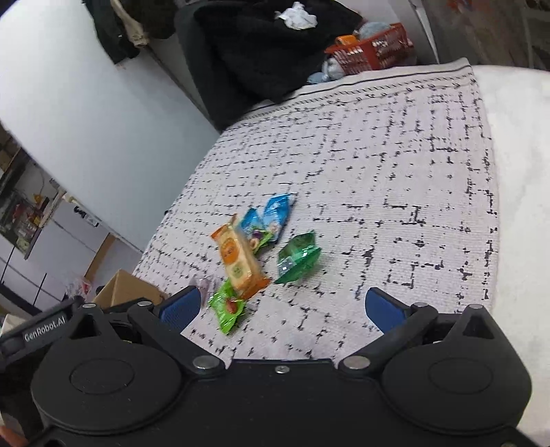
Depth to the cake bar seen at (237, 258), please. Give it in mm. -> The cake bar seen at (237, 258) sits about 287 millimeters away.
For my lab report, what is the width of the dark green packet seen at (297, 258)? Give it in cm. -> Something like 3 centimeters.
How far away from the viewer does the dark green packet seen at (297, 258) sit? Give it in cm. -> 24 centimeters, roughly.
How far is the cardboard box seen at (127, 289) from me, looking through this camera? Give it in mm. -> About 306 millimeters from the camera.
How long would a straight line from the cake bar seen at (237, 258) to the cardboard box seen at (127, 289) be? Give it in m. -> Around 0.17 meters, point to point.
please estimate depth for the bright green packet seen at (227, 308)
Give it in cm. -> It's 27 centimeters away.
